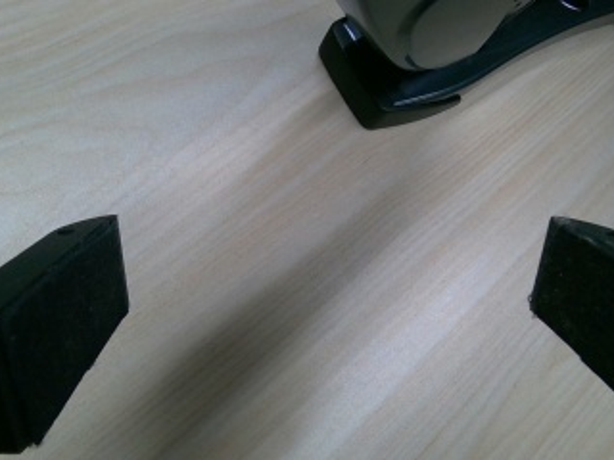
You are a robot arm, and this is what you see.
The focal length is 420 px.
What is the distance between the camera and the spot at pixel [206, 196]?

Depth: 15.1 centimeters.

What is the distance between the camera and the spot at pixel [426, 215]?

Depth: 17.3 centimeters.

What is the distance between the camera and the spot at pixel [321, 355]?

Depth: 14.6 centimeters.

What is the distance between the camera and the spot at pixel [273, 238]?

Depth: 15.3 centimeters.

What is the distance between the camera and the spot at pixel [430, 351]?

Depth: 15.7 centimeters.

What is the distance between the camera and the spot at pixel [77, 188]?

Depth: 14.1 centimeters.

